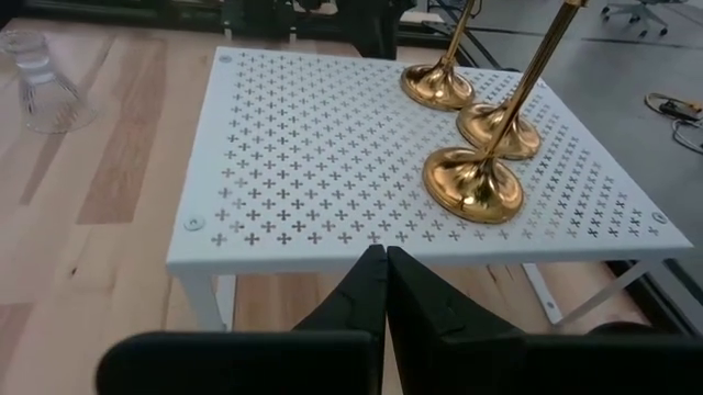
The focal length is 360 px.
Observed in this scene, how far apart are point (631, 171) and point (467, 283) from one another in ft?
7.58

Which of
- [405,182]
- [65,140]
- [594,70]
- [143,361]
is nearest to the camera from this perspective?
[143,361]

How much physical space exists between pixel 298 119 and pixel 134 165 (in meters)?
0.23

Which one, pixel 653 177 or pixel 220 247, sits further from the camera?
pixel 653 177

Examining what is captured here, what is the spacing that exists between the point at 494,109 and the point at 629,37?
4587mm

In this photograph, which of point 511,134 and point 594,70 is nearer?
point 511,134

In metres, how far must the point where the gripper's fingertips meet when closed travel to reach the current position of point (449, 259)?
0.10

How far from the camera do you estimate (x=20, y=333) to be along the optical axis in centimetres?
25.7

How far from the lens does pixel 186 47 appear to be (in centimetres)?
55.1

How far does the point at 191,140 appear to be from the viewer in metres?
0.42

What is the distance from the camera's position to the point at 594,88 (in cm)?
272.5

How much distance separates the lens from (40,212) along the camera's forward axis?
324 mm

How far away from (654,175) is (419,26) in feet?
7.02

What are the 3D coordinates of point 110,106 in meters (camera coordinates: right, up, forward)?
(-0.294, 0.114, 0.433)

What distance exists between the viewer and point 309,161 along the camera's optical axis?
227 millimetres

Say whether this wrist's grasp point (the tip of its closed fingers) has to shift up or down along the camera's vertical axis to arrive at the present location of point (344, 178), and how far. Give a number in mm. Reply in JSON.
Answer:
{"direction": "up", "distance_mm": 32}

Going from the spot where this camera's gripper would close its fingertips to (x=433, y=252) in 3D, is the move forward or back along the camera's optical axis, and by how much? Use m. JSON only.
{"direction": "forward", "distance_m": 0.086}

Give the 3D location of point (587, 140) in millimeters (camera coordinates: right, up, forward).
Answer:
(197, 50, 300)

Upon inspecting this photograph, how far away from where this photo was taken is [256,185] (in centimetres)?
20.6

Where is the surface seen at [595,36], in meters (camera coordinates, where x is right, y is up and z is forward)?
(2.424, 1.635, 3.541)

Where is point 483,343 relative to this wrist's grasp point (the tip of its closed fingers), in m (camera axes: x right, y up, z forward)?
(0.006, 0.001, -0.066)

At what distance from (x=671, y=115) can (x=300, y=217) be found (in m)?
3.46

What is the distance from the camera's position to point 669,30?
3.78 metres

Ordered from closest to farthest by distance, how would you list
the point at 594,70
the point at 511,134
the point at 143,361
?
the point at 143,361, the point at 511,134, the point at 594,70

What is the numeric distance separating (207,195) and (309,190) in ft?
0.18

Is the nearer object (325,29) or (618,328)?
(618,328)

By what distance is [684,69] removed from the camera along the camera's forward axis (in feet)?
10.77
